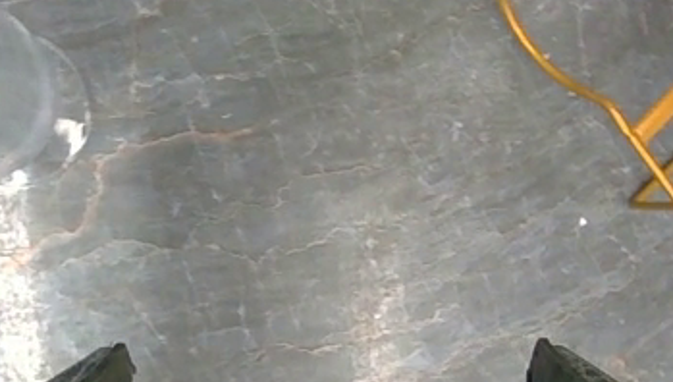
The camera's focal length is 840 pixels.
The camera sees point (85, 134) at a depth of 41.2 cm.
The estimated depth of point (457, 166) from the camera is 46.2 cm.
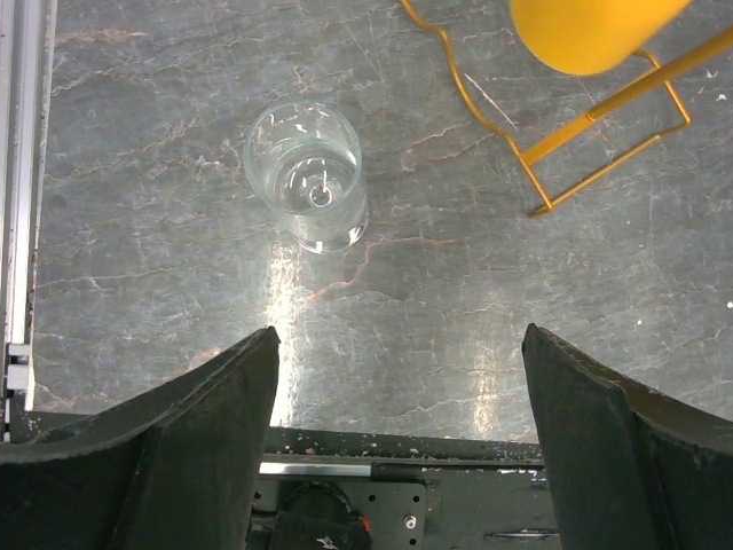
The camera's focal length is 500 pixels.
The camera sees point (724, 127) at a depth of 45.2 cm.
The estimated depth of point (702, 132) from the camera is 45.1 cm.
